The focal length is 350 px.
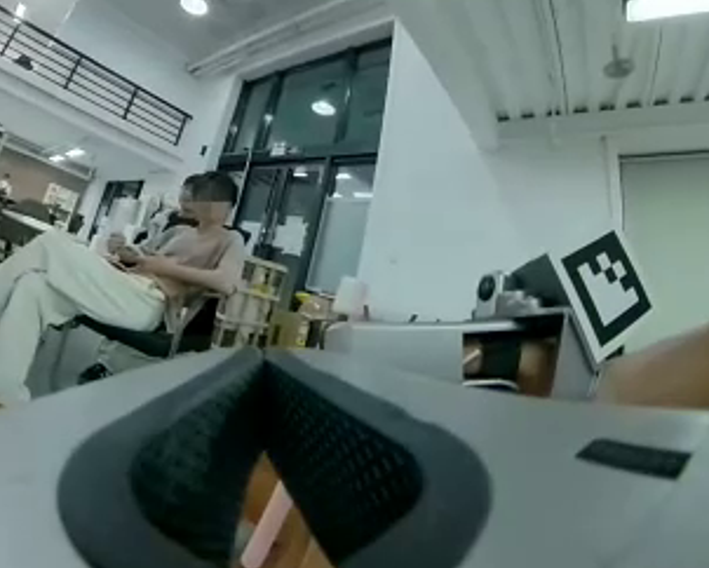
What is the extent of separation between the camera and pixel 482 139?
310.8 cm

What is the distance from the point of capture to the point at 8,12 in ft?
8.580

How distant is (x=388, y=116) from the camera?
12.529 feet

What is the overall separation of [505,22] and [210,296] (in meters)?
2.369

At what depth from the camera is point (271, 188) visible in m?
5.050

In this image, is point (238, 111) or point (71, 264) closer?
point (71, 264)

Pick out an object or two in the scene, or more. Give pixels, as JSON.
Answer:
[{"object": "pink toothbrush", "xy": [264, 522]}]

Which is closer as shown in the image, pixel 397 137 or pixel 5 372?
pixel 5 372

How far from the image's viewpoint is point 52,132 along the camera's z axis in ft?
14.256

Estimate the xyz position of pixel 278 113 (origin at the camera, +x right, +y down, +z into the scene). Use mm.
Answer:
(-1186, -2764, 5256)

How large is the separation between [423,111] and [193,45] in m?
5.083

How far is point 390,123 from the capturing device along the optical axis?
149.19 inches

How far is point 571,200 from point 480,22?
1716 mm

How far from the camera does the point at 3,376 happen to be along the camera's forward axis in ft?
2.660

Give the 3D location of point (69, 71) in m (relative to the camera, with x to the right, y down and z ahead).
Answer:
(-4.596, -3.234, 3.800)

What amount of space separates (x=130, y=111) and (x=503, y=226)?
19.367ft

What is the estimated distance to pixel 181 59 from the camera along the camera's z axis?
546.1cm

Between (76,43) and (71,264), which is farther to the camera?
(76,43)
